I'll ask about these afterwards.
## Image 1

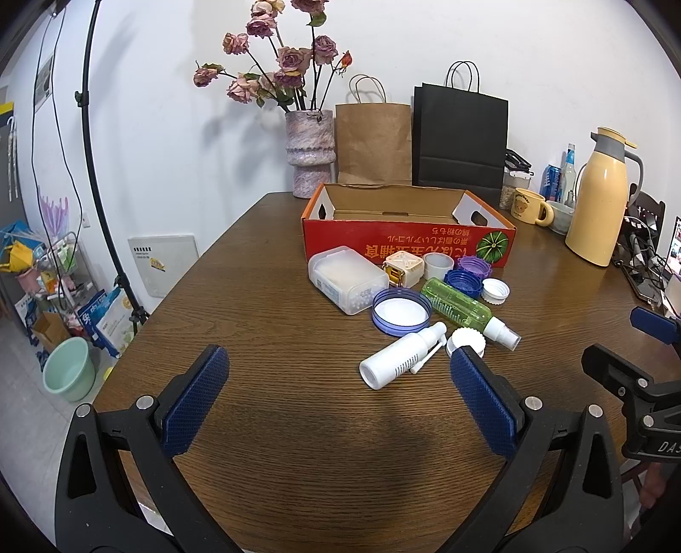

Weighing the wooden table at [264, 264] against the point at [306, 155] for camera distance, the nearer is the wooden table at [264, 264].
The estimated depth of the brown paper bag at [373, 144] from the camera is 0.63 meters.
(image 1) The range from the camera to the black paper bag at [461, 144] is 0.56 meters.
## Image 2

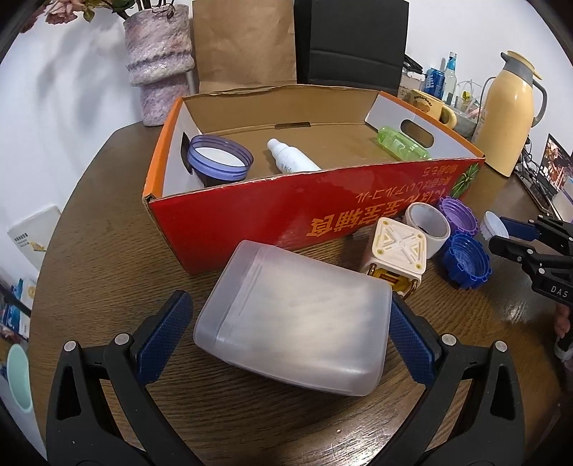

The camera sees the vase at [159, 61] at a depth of 0.24 meters.
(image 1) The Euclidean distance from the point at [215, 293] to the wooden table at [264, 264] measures 0.09 meters.
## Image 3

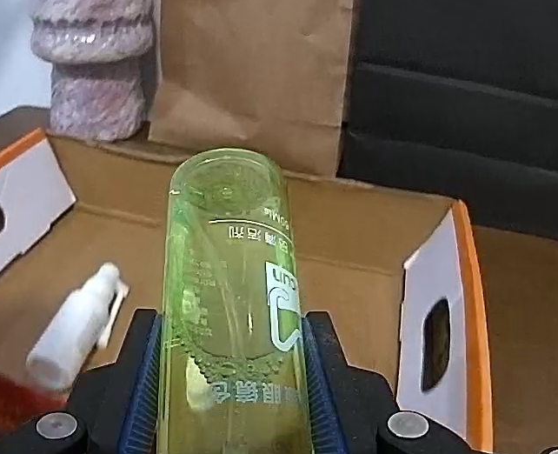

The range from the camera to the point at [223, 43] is 0.49 meters.
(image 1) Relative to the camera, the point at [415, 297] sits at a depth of 0.30 meters.
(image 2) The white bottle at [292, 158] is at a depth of 0.20 meters.
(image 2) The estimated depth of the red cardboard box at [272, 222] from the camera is 0.13 meters.
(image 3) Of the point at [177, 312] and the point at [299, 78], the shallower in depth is the point at [177, 312].
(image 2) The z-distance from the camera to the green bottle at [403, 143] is 0.25 meters.
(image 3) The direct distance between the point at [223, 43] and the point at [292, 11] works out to 0.08 meters.
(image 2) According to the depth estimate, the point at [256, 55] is 0.33 meters from the camera.
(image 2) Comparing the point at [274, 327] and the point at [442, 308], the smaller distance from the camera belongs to the point at [274, 327].
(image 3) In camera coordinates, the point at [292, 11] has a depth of 0.46 meters.
